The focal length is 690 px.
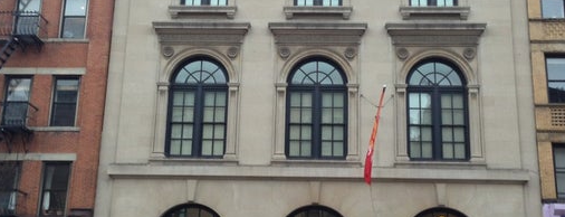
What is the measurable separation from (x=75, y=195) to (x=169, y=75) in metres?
5.10

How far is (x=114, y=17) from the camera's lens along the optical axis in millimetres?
24894

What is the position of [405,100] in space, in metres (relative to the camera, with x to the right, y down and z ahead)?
(4.22, -0.29, 23.39)

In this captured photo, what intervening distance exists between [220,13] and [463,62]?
868cm

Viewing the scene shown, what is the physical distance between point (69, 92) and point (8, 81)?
228 cm

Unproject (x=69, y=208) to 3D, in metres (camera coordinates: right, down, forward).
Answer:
(-6.99, 3.28, 22.72)

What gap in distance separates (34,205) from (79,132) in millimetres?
2787

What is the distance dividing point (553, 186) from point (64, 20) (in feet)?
58.6

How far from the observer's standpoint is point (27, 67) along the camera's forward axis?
2430cm

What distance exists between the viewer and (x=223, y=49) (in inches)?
955

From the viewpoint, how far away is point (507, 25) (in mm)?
23807

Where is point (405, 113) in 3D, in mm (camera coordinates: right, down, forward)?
(4189, 171, 23240)

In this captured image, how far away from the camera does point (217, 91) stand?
24.0 metres

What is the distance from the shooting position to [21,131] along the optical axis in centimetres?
2317

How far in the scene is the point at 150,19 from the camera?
81.2ft

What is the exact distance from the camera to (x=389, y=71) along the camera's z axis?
23568 mm

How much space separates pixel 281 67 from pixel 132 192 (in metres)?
6.59

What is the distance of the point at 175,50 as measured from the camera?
79.9 feet
